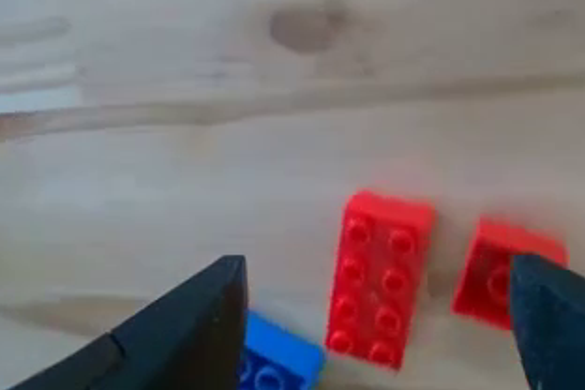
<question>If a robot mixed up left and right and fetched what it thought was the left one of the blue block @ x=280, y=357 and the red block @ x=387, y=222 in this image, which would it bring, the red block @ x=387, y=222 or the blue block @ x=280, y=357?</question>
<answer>the red block</answer>
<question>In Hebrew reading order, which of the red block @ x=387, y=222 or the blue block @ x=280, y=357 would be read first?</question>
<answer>the red block</answer>
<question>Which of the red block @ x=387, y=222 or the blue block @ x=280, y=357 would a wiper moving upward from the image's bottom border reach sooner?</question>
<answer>the blue block</answer>
